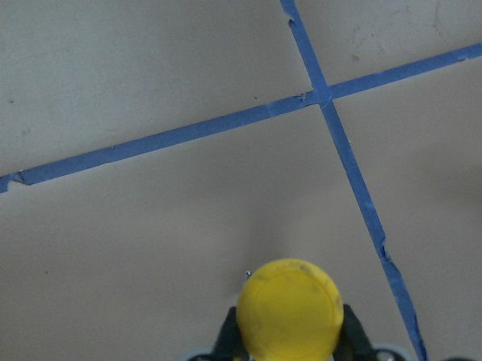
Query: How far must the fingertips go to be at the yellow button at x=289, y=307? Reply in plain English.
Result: From the fingertips, the distance to the yellow button at x=289, y=307 comes to 1.2 inches.
